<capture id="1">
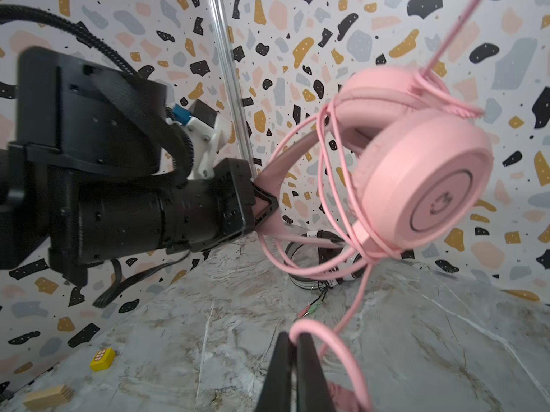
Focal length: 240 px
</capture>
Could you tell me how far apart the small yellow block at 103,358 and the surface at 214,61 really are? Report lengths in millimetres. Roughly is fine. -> 740
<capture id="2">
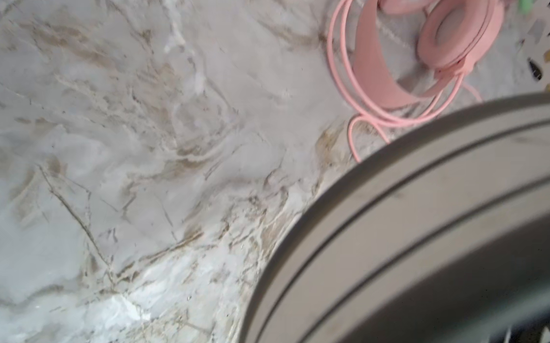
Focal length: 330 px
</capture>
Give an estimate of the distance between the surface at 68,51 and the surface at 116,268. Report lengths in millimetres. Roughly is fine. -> 177
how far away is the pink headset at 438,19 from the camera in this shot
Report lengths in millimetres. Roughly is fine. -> 469
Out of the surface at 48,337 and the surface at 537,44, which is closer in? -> surface at 48,337
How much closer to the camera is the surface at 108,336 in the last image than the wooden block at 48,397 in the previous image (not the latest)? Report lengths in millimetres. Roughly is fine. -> 206
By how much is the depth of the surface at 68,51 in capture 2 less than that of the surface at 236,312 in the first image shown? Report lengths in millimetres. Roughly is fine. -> 282
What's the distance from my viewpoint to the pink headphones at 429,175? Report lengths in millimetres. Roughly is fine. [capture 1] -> 140
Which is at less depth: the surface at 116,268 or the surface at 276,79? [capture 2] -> surface at 116,268
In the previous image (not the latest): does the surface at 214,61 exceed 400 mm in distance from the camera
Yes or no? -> Yes
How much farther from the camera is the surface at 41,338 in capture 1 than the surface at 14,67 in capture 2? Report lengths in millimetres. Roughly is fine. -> 317
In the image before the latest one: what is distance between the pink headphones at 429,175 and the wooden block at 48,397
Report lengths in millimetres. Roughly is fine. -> 657
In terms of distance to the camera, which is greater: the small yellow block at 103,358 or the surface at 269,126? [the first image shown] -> surface at 269,126
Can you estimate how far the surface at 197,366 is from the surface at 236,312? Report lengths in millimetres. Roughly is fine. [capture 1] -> 120
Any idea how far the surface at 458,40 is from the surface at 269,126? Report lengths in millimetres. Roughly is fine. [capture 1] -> 498
